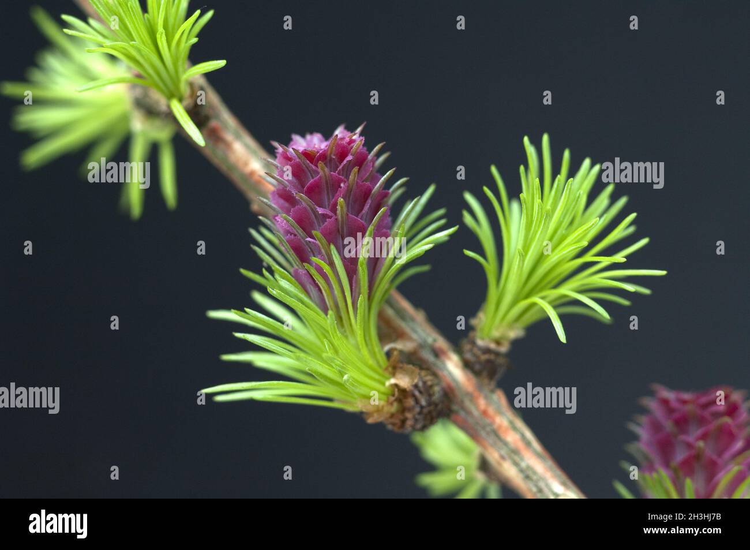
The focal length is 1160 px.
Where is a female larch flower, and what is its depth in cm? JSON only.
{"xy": [335, 286], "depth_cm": 9.2}
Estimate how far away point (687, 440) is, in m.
0.10
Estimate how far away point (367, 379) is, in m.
0.10
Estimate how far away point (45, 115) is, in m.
0.13
